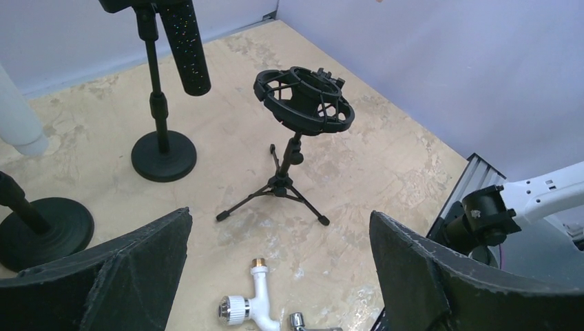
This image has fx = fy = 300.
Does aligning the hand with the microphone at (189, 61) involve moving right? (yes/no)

no

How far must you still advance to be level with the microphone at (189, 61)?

I'd say 27.2 centimetres.

